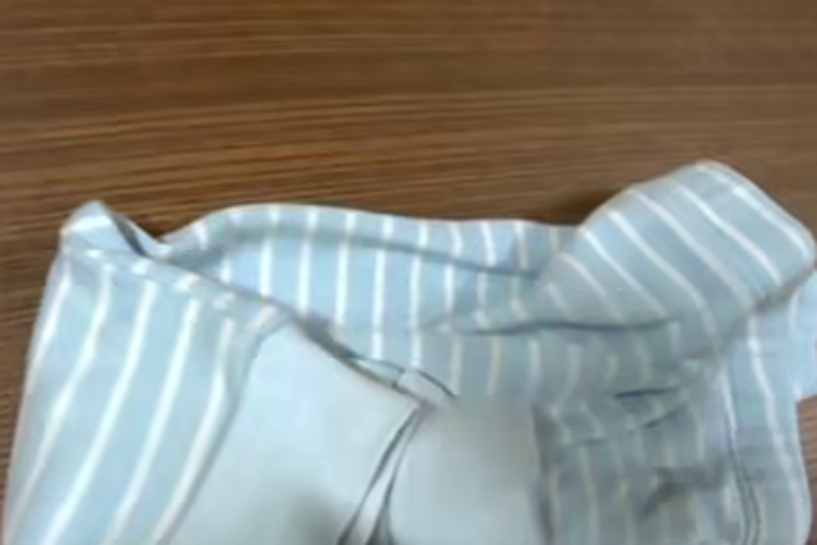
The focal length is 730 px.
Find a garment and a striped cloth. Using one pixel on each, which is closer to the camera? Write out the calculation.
Garment: pixel (367, 408), depth ≈ 15.5 cm
Striped cloth: pixel (626, 323), depth ≈ 19.2 cm
Compare the depths: 15.5 < 19.2
Closer: garment
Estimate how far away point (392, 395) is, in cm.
15.8
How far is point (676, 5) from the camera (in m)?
0.248
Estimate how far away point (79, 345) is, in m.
0.154
